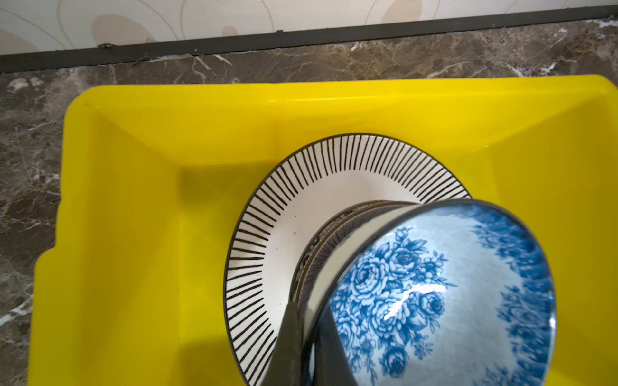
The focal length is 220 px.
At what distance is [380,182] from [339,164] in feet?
0.130

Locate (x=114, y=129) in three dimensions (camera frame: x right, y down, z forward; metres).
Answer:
(-0.112, -0.034, 0.126)

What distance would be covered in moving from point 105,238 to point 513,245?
0.200m

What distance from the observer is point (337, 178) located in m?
0.184

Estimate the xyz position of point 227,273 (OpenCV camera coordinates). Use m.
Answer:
(-0.051, 0.048, 0.139)

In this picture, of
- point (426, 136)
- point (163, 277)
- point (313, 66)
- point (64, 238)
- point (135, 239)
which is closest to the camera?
point (64, 238)

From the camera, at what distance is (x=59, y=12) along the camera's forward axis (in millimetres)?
205

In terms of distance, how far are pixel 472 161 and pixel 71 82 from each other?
0.419 m

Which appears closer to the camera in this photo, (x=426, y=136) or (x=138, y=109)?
(x=138, y=109)

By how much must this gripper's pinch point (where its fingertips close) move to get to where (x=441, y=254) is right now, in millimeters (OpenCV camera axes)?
(76, -18, 28)

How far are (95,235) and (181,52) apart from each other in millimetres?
216

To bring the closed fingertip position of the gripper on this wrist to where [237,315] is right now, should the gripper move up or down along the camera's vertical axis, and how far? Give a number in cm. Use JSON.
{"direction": "down", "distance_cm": 2.4}

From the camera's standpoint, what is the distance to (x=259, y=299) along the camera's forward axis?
0.158 metres

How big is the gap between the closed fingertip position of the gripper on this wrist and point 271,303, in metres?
0.077

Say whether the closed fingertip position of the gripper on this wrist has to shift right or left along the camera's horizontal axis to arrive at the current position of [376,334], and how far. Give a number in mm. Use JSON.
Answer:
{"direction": "right", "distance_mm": 42}

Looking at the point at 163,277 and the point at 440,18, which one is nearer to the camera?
the point at 163,277

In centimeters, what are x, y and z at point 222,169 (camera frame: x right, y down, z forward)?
(-8.0, -2.0, 20.7)

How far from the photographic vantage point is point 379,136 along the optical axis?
0.168m

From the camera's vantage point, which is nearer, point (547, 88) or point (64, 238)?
point (64, 238)

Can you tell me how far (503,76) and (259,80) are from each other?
1.002 ft

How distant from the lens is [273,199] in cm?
16.3

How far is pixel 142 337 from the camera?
0.136 metres

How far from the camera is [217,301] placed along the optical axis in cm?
18.9

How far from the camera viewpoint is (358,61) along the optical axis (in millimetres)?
253

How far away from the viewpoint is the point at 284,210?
17.3 cm

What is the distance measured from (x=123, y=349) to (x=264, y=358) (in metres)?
0.080

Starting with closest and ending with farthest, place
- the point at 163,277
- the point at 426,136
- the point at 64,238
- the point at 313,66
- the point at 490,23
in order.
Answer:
the point at 64,238 → the point at 163,277 → the point at 426,136 → the point at 313,66 → the point at 490,23
